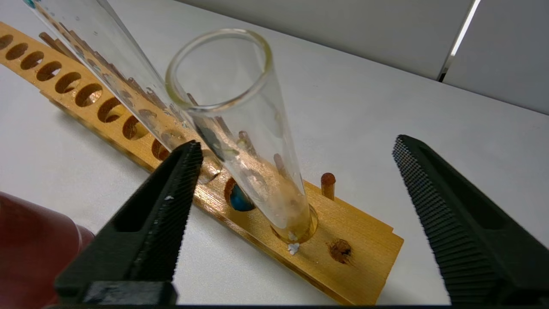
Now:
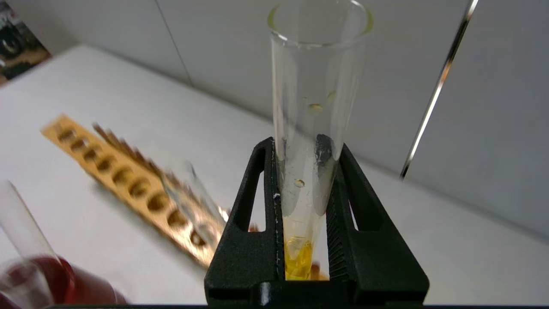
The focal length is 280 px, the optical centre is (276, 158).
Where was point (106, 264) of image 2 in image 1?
[73, 200]
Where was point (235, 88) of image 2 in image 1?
out of view
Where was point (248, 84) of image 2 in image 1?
out of view
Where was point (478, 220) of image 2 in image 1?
[547, 130]
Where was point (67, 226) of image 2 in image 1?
[29, 160]
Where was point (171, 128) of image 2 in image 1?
[149, 46]
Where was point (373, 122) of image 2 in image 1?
[406, 0]
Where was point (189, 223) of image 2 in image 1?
[152, 133]
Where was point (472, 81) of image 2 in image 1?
out of view
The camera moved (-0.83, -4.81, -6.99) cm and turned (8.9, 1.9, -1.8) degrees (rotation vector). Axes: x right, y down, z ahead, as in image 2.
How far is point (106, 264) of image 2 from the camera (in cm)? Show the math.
Same point in image 1: (73, 200)
Lens distortion: small
Corrected for the turn = (73, 200) rotated by (-8.9, -1.9, 1.8) degrees = (49, 241)
Parallax in x = 49 − 106 = -57 px
Pixels from centre = 49 − 276 = -227 px
Depth = (focal length × move right − pixels from centre × move ahead) ÷ parallax = (280 × (-0.83) − (-227) × (-6.99)) ÷ (-57) = (-232.4 − 1586.73) ÷ (-57) = -1819.13 ÷ (-57) = 31.9 cm
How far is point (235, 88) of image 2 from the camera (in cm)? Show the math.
Same point in image 1: out of view, so can't triangulate
Estimated depth ≈ 44.2 cm
